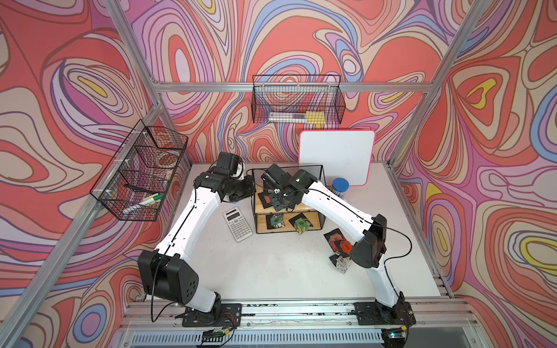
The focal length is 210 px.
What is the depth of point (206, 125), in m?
1.076
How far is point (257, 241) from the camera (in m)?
0.931
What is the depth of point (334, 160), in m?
1.010
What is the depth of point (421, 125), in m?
1.009
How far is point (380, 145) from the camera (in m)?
1.181
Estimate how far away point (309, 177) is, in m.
0.583
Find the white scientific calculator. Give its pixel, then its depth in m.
(236, 222), 0.971 m
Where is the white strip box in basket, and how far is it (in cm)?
(274, 118), 83.6 cm
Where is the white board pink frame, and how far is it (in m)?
(349, 155), 0.998 m
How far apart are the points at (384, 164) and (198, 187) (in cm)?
107.5
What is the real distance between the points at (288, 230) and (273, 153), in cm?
47.2
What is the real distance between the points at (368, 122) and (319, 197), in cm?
70.8
